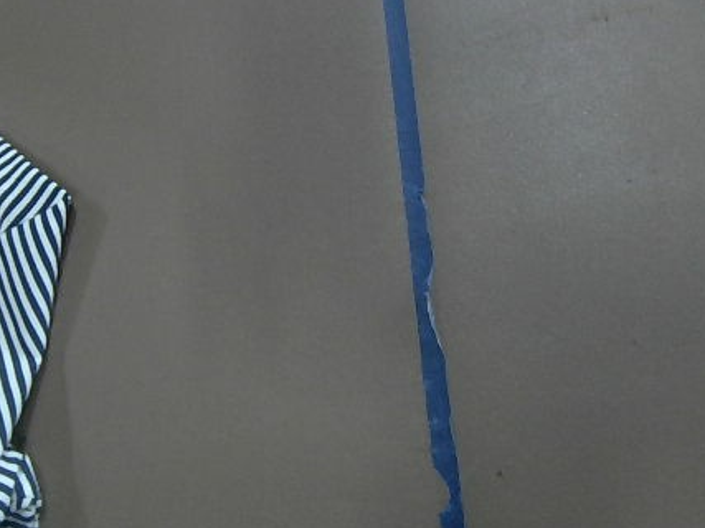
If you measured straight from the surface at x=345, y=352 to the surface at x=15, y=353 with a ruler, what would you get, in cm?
Approximately 16 cm
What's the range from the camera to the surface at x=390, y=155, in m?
Approximately 0.34 m
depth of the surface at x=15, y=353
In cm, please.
Approximately 36 cm
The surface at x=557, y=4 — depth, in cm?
Approximately 34 cm
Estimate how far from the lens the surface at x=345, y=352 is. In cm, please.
Approximately 32 cm
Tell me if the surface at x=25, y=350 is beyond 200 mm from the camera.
Yes
